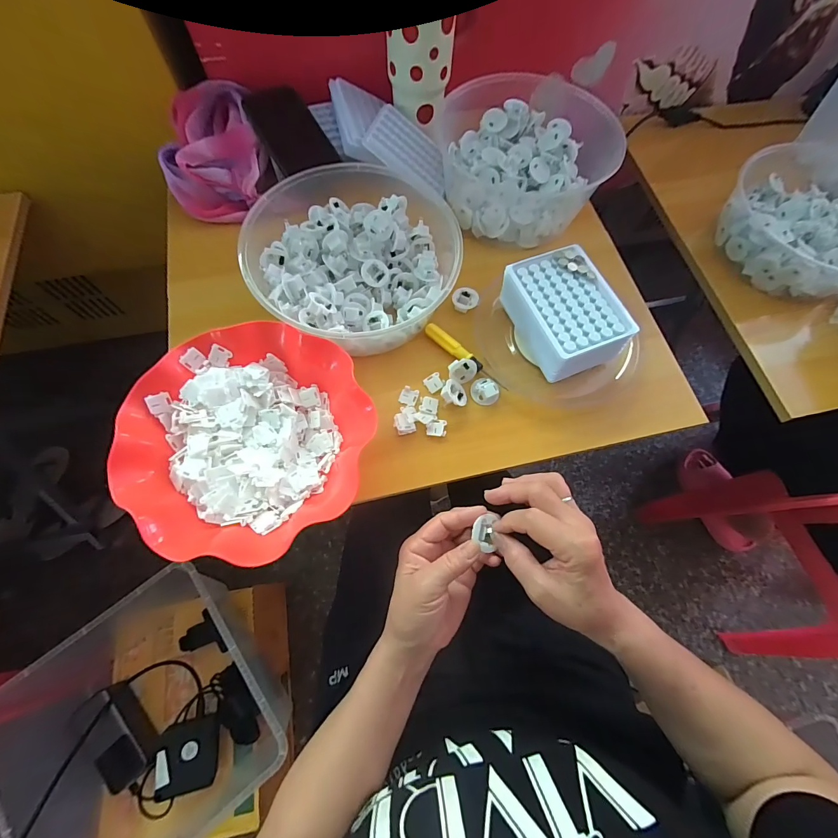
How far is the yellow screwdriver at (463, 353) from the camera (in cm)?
43.6
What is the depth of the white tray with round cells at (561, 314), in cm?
43.1
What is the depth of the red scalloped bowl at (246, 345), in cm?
36.4
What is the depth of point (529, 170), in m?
0.454
